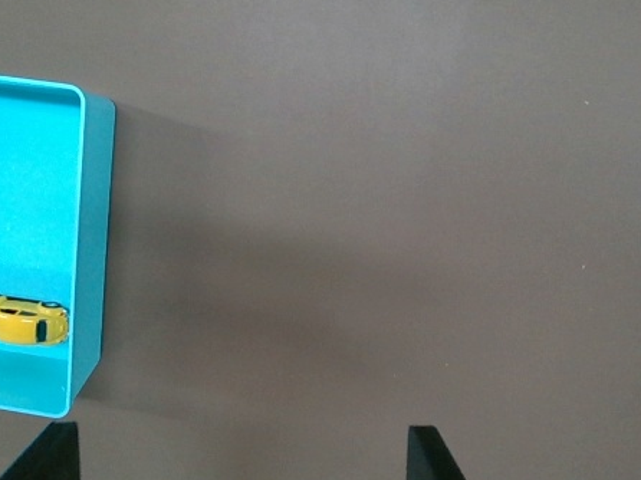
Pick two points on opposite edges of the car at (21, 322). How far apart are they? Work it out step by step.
Actual size: about 5.0 cm
Edge pixels: (18, 344), (25, 298)
Apparent size = sqrt((25 - 18)^2 + (344 - 298)^2) = 47 px
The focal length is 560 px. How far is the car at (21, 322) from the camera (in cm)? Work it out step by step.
Distance from the camera = focal length * actual size / apparent size = 560 * 5.0 / 47 = 59.6 cm
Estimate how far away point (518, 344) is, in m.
0.61
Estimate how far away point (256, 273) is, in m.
0.61
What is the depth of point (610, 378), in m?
0.61
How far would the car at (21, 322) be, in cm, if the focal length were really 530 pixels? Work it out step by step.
Distance from the camera = focal length * actual size / apparent size = 530 * 5.0 / 47 = 56.4 cm
